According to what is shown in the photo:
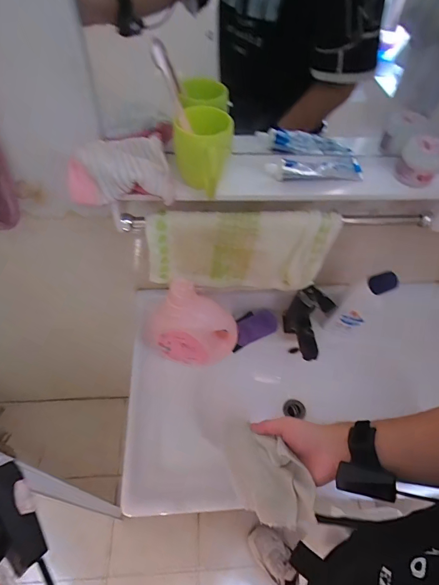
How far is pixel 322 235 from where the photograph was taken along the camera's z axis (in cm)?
64.8

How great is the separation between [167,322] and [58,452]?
930 millimetres

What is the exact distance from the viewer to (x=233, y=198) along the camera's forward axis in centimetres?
54.9

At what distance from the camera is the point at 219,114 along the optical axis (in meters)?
0.505

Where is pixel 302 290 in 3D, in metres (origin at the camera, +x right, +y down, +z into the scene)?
(0.185, -0.006, 0.781)

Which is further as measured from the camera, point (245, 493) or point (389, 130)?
point (389, 130)

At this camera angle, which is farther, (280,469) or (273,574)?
(273,574)

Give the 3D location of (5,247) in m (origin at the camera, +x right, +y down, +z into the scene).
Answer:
(-0.510, -0.108, 0.829)

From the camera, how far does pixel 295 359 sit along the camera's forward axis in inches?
36.49

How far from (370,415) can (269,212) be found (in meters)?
0.607

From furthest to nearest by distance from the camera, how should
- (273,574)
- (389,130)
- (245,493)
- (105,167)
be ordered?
1. (273,574)
2. (389,130)
3. (245,493)
4. (105,167)

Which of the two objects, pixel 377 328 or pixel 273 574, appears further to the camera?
pixel 273 574

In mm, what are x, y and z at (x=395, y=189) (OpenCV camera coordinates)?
(288, -168, 568)

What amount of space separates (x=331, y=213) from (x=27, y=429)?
4.179 feet

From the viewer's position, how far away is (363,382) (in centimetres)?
87.5

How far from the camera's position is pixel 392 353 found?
83.6 cm

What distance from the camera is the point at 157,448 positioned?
734 mm

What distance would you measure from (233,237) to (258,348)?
0.390 m

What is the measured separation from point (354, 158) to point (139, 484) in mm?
715

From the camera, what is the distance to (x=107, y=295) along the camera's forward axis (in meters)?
0.981

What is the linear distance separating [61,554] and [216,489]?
0.839 meters

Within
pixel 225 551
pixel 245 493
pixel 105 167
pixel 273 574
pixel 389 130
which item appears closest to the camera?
pixel 105 167

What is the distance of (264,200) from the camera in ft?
1.824
